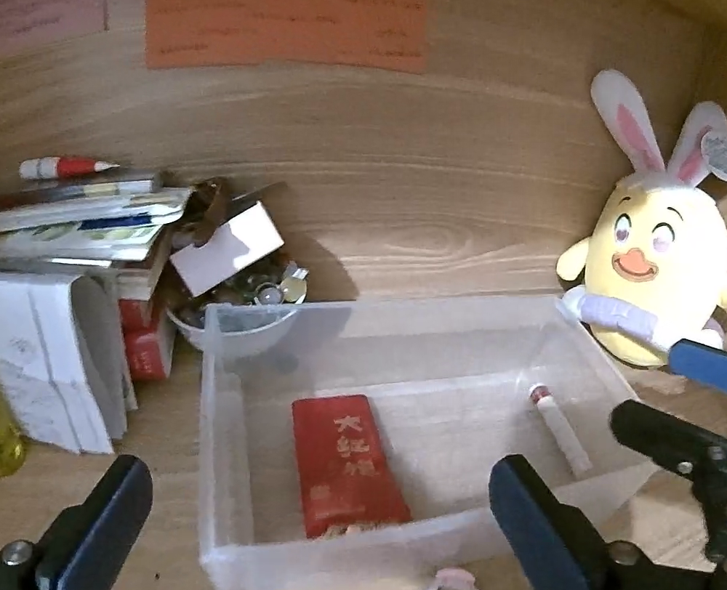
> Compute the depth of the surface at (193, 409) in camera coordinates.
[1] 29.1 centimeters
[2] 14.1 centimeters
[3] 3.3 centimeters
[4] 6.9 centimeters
[1]
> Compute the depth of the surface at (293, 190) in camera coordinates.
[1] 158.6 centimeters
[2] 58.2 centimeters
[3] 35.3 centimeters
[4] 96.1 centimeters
[3]
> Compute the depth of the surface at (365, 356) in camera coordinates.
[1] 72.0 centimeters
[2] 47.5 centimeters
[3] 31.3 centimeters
[3]
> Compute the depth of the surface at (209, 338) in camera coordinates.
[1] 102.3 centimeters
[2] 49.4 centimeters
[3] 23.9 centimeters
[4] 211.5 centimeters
[3]
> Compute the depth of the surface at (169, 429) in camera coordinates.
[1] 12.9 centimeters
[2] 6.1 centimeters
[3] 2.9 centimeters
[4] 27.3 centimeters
[4]
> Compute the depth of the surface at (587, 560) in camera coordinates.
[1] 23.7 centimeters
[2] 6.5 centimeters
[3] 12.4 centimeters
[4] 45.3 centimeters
[2]
